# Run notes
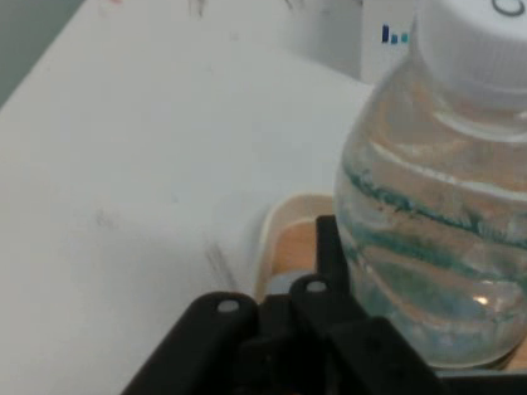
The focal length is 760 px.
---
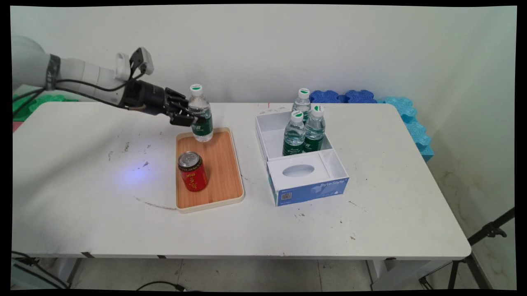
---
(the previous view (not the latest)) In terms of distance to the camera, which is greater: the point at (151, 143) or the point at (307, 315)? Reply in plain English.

The point at (151, 143) is farther.

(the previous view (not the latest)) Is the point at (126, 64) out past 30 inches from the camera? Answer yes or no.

no

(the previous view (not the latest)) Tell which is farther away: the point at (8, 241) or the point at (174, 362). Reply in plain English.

The point at (8, 241).

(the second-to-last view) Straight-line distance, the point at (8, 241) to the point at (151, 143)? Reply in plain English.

Roughly 3.3 inches in a straight line.

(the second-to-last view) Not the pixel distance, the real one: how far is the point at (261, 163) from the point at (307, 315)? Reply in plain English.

Close to 9.9 inches.

